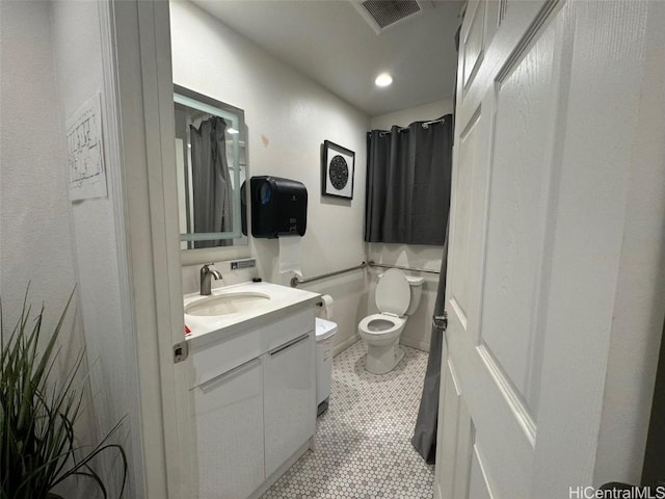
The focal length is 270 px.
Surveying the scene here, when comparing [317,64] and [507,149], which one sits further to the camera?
[317,64]

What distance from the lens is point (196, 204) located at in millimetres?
1457

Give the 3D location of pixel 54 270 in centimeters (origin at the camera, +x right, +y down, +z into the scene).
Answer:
(-104, 8, 101)

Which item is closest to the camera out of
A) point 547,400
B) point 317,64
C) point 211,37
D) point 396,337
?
point 547,400

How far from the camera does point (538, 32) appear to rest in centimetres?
43

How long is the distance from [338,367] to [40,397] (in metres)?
1.92

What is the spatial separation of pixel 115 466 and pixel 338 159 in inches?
86.9

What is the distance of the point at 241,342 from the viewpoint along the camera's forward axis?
41.3 inches

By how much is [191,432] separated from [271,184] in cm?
123

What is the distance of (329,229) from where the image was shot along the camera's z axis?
2354mm

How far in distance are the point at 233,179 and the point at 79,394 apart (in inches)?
46.7

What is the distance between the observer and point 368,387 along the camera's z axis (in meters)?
2.09

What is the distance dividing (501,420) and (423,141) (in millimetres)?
2364

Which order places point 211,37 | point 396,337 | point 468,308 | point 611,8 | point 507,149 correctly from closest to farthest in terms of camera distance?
point 611,8 → point 507,149 → point 468,308 → point 211,37 → point 396,337

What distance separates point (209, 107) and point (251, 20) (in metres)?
0.52

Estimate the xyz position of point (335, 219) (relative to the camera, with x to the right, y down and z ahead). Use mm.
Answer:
(23, -263, 2404)

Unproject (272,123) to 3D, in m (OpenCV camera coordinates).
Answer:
(-0.39, -0.83, 1.78)

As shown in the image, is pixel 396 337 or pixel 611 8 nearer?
pixel 611 8

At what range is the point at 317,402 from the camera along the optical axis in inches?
66.6

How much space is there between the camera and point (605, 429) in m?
0.26

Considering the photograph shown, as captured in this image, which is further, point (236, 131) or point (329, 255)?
point (329, 255)

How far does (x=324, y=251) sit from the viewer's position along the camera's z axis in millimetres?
2301

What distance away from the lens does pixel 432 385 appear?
4.88 feet
